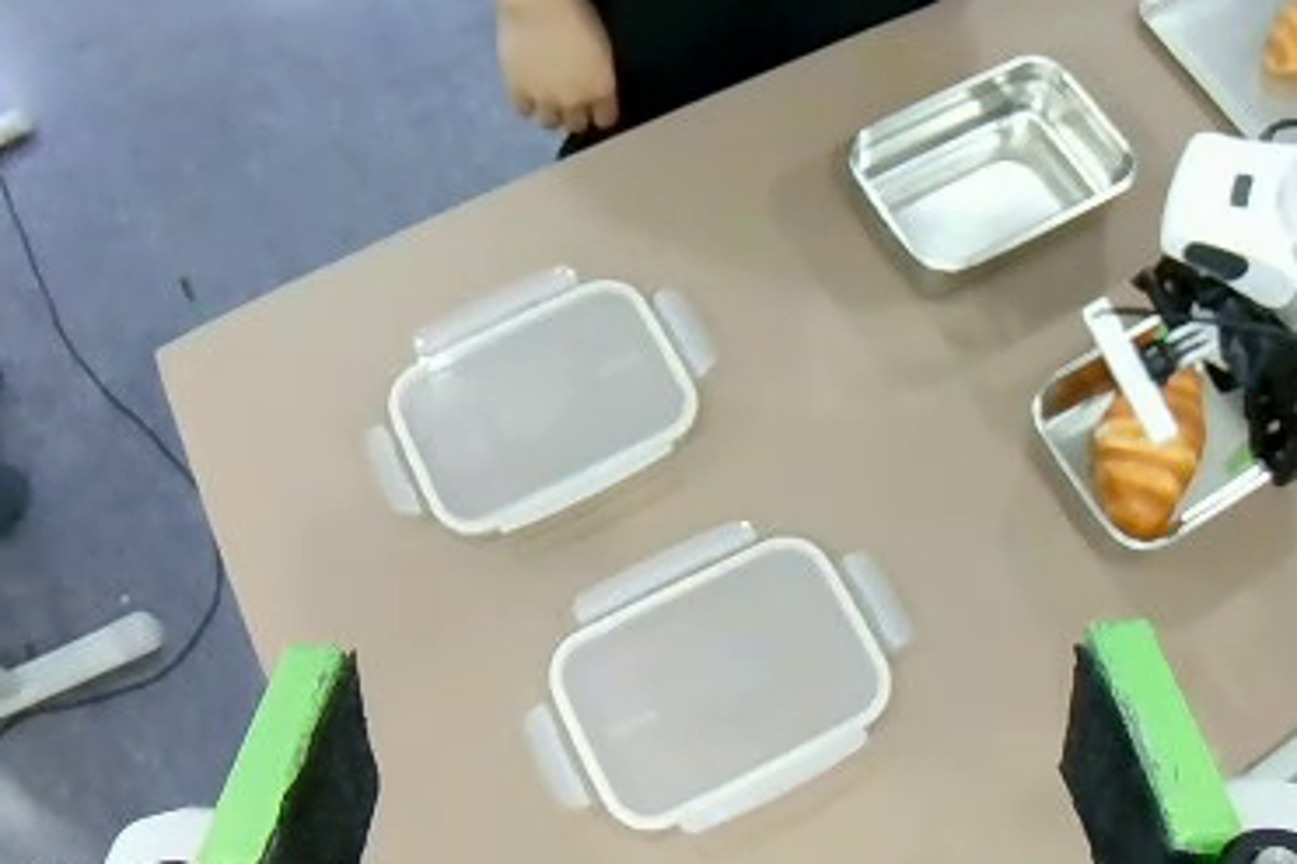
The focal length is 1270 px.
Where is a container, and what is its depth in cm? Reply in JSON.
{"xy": [725, 673], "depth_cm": 74.6}
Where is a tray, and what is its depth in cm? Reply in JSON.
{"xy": [1012, 155], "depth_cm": 92.3}
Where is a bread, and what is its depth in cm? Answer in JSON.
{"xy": [1151, 515], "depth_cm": 75.6}
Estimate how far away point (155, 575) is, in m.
1.653
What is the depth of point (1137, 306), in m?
0.857
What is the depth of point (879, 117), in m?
0.935
